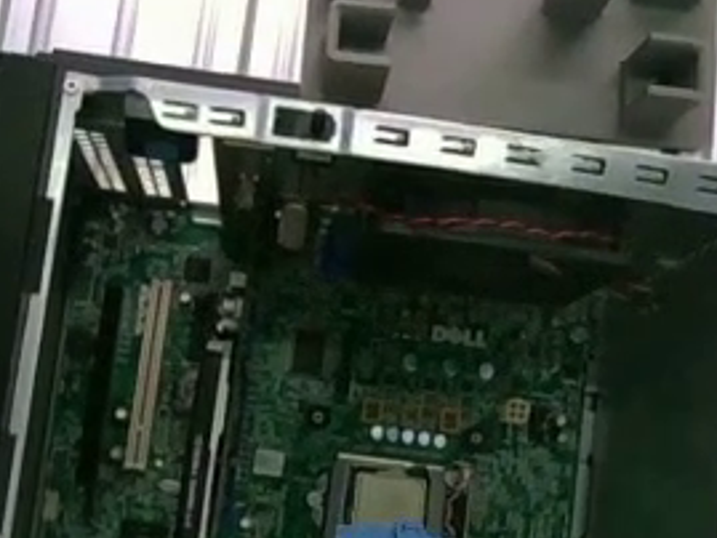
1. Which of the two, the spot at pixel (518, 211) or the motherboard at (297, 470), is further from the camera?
motherboard at (297, 470)
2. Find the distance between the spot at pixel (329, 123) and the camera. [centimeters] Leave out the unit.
34.9
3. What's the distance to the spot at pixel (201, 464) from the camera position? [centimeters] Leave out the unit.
40.7
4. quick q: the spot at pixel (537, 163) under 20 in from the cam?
Yes.
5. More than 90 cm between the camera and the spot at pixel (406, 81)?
No.
